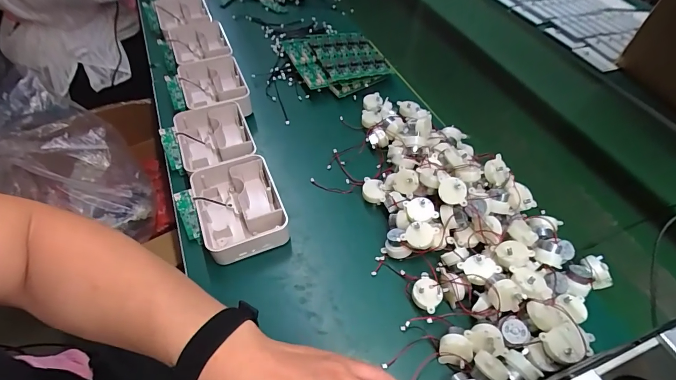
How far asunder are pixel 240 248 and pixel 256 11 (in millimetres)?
661

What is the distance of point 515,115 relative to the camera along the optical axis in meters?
0.942

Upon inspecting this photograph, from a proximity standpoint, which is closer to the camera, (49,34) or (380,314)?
(380,314)

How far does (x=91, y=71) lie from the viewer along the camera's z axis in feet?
2.899

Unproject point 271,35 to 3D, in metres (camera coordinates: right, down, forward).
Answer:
(-0.143, -0.331, 0.764)

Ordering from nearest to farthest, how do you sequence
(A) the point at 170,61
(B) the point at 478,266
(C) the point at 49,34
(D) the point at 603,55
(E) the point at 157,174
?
(B) the point at 478,266 < (A) the point at 170,61 < (D) the point at 603,55 < (C) the point at 49,34 < (E) the point at 157,174

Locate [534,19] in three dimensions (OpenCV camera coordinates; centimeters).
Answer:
(46.9, -40.6, 85.0)

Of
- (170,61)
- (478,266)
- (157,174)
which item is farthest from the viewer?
(157,174)

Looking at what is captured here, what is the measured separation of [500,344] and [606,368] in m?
0.120

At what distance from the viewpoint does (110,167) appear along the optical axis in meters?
0.844

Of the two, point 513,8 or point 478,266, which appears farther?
point 513,8

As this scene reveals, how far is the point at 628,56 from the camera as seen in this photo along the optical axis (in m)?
0.706

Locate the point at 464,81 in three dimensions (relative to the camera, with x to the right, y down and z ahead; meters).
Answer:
(0.332, -0.286, 0.934)

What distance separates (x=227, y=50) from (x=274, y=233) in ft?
1.297

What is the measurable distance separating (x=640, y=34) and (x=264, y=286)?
818 mm

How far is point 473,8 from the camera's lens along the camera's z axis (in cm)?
100.7

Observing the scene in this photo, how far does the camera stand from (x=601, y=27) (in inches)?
31.82

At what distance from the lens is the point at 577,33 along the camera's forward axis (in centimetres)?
79.1

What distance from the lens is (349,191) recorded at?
507 mm

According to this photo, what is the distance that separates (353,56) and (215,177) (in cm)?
34.8

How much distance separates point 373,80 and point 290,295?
0.413 meters

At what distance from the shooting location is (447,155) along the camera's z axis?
1.555 ft

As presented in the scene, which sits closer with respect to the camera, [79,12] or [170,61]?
[170,61]
